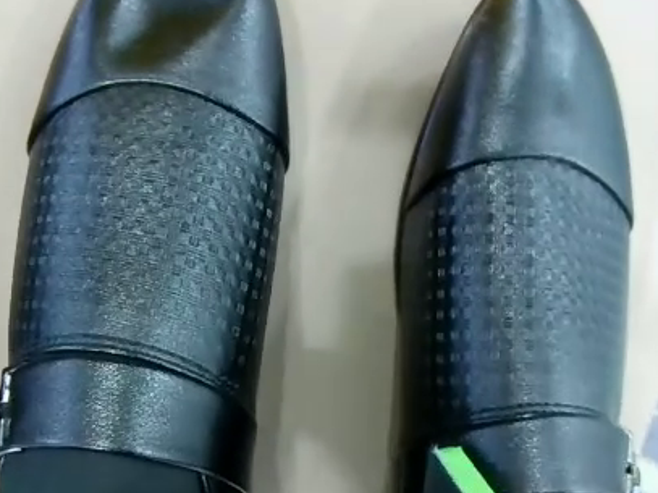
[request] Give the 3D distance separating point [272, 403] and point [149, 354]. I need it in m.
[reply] 0.090 m.
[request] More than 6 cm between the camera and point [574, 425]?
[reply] Yes.
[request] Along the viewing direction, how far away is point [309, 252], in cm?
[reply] 21.0 cm.
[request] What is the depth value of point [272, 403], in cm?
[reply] 21.8 cm.
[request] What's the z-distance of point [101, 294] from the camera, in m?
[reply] 0.141 m.
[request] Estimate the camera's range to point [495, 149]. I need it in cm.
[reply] 17.1 cm.
